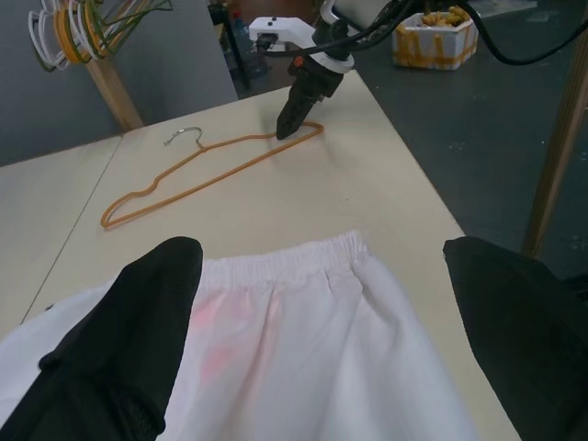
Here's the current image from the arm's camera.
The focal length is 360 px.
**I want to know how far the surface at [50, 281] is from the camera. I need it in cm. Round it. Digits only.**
35

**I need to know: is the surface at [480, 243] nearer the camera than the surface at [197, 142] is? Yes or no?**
yes

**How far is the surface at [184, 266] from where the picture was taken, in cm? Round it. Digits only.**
9

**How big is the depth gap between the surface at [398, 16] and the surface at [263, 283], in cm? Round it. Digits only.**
5

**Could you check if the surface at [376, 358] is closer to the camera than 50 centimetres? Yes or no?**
yes

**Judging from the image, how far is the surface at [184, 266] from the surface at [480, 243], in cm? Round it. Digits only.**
7

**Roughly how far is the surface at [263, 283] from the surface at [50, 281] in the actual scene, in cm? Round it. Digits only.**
23

